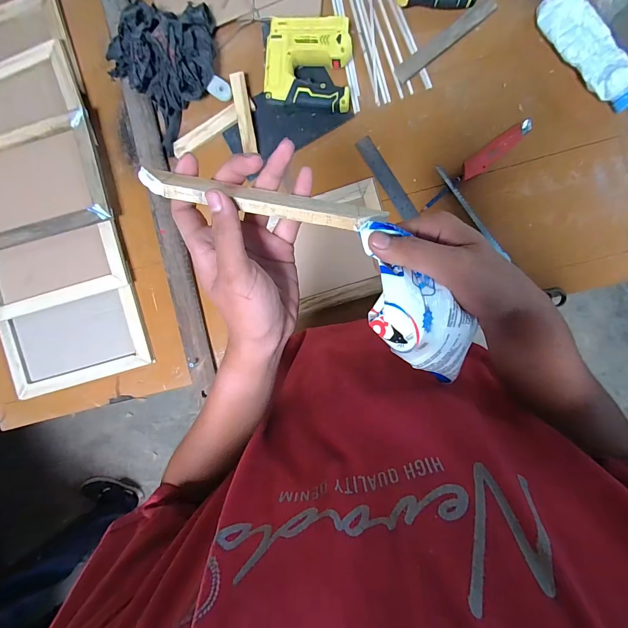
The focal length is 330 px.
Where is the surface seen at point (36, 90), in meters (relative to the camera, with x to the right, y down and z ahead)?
(-0.554, -0.446, 0.670)

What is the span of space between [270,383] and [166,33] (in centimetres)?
63.2

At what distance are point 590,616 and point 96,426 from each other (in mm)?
1912

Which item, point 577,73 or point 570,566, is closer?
point 570,566

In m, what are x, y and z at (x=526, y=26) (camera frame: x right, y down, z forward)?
(0.364, -0.492, 0.559)

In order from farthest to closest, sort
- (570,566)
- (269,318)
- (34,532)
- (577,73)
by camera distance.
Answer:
(34,532), (577,73), (269,318), (570,566)

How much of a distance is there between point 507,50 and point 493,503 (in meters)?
0.711

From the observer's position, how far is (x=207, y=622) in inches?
6.60

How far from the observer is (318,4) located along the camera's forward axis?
0.599m

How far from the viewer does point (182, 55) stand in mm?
582

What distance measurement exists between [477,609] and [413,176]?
603 millimetres

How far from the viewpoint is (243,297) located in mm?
244

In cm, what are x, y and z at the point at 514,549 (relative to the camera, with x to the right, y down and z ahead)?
(10.9, 12.8, 18.0)

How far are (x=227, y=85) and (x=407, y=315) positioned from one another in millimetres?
612

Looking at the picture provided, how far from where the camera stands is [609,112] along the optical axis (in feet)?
1.830

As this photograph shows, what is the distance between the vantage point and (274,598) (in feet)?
0.572

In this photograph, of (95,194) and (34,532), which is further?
(34,532)

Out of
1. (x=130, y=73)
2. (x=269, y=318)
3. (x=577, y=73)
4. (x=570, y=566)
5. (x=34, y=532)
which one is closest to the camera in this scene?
(x=570, y=566)

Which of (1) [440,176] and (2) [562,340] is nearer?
(2) [562,340]

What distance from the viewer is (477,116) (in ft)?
1.912

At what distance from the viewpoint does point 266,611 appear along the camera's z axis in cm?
16.9

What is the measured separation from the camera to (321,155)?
617 millimetres

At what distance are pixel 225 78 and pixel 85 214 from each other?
0.365 metres
